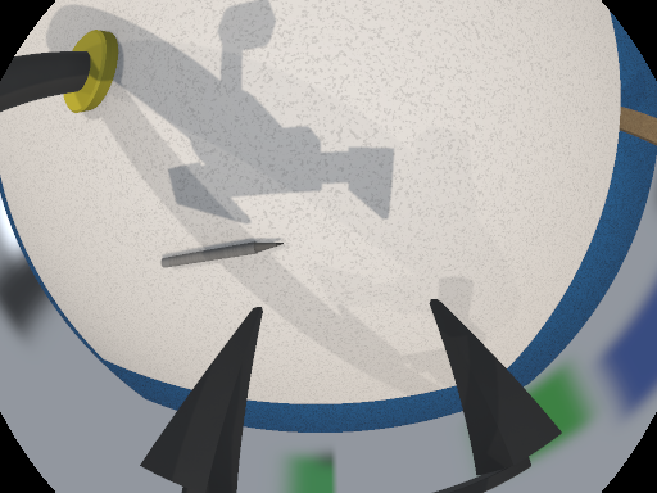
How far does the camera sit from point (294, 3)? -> 9.6 cm.
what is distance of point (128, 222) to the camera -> Somewhere near 18.8 cm.
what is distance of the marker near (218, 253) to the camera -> Its depth is about 19.8 cm.
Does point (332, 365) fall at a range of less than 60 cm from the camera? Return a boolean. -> True
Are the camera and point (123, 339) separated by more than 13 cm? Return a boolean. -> True
